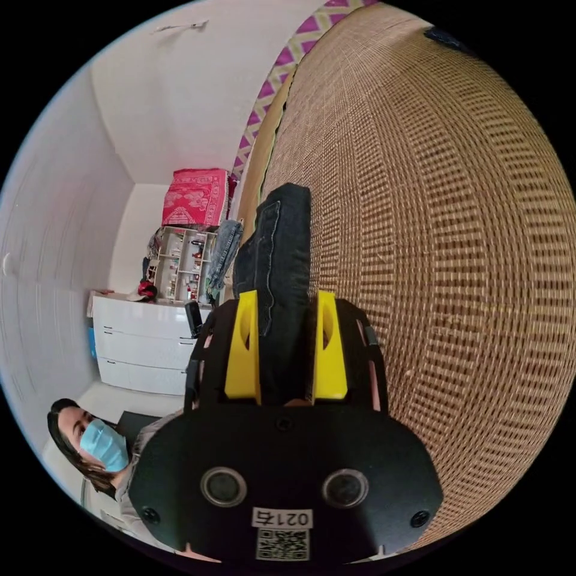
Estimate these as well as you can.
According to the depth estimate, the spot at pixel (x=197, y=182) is 2.2 m from the camera.
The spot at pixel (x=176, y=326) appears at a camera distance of 2.2 m.
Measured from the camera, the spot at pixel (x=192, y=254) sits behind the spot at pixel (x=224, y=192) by 0.4 m.
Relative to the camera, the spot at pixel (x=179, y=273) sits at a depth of 2.6 m.
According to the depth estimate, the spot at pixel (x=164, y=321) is 2.1 m from the camera.
